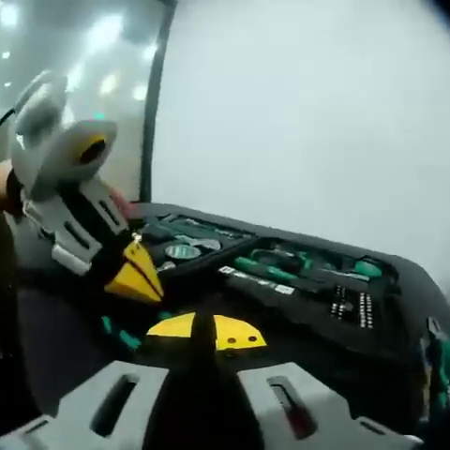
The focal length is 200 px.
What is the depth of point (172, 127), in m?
0.887
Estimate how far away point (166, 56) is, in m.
0.852
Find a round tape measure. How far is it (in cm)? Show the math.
Location: (184, 251)
Opposite edges: (165, 250), (200, 255)
Apparent size = √((200 - 165)² + (255 - 250)²) = 35 px
True size ≈ 5.5 cm
Distance from the camera = focal length · true size / apparent size = 200 · 5.5 / 35 = 31.4 cm
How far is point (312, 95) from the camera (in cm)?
48.0
